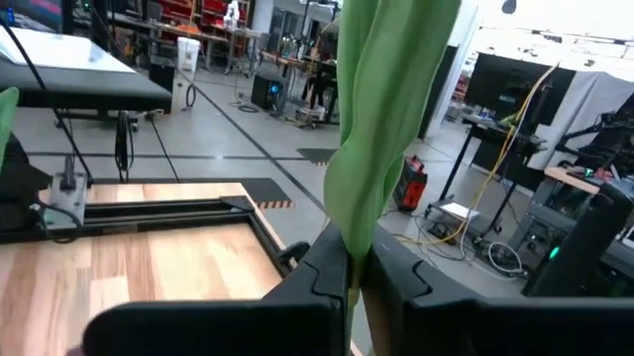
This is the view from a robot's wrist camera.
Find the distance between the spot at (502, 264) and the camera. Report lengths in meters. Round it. 2.6 m
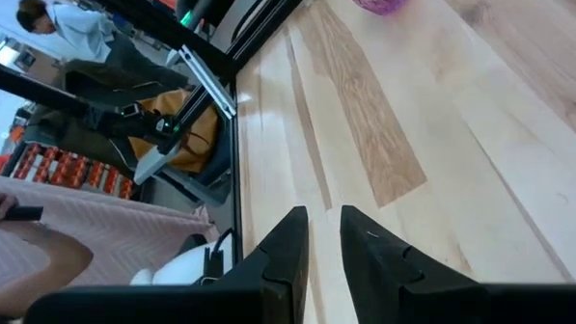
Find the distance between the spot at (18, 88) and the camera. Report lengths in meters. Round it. 0.6 m
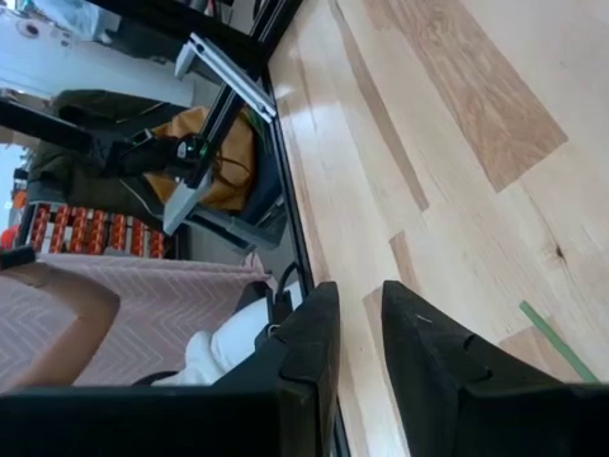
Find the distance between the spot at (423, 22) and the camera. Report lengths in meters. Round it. 0.3 m
